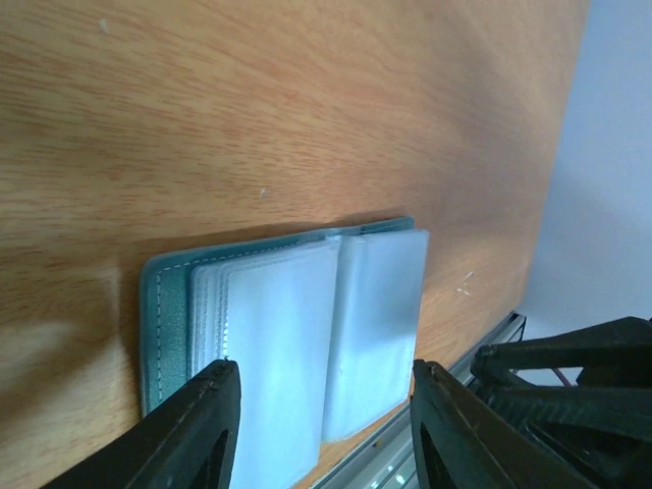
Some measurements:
viewer distance to the spot at (x=205, y=290): 10.4 cm
camera range to the spot at (x=201, y=381): 8.0 cm
camera range to the spot at (x=35, y=222): 7.9 cm
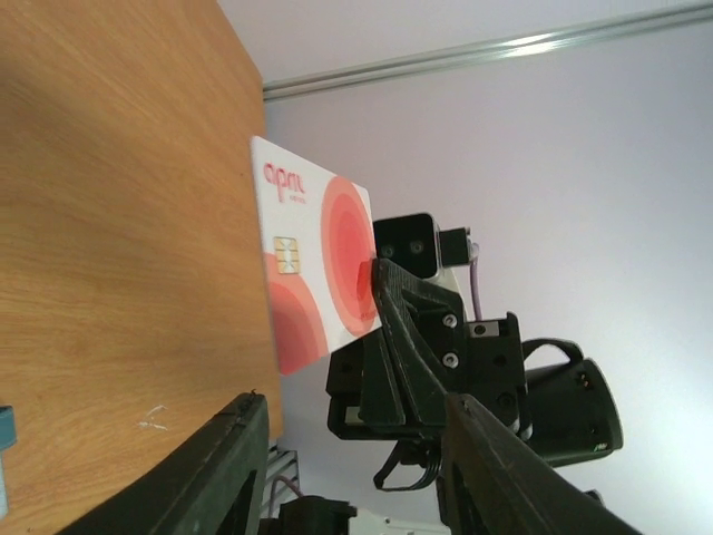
viewer distance to the spot at (x=235, y=378): 59.1 cm
camera range to the spot at (x=461, y=89): 86.2 cm
camera range to the spot at (x=588, y=161): 78.6 cm
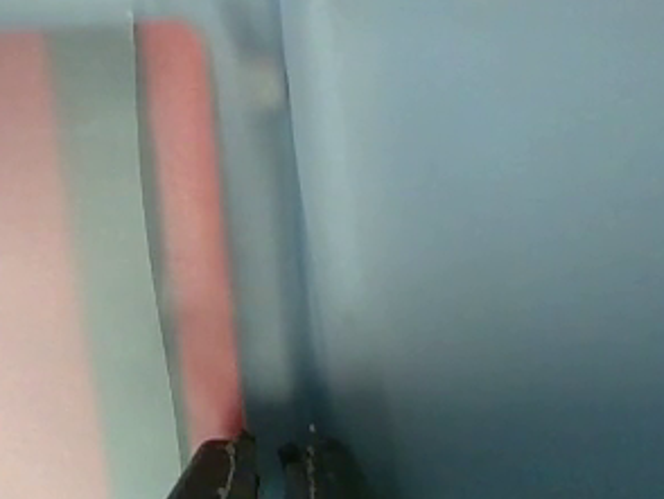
viewer distance to the spot at (x=500, y=188): 7.2 cm
camera range to the spot at (x=197, y=254): 8.7 cm
camera range to the spot at (x=640, y=206): 6.8 cm
